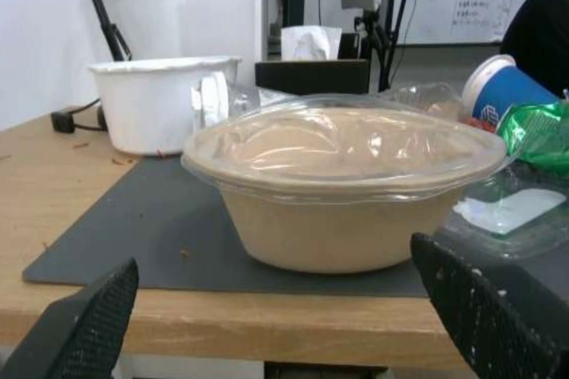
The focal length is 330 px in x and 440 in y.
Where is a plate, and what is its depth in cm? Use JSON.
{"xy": [339, 185], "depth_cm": 16.4}
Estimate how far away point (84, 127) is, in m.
0.59
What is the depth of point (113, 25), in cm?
64.9
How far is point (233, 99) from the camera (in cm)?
35.2
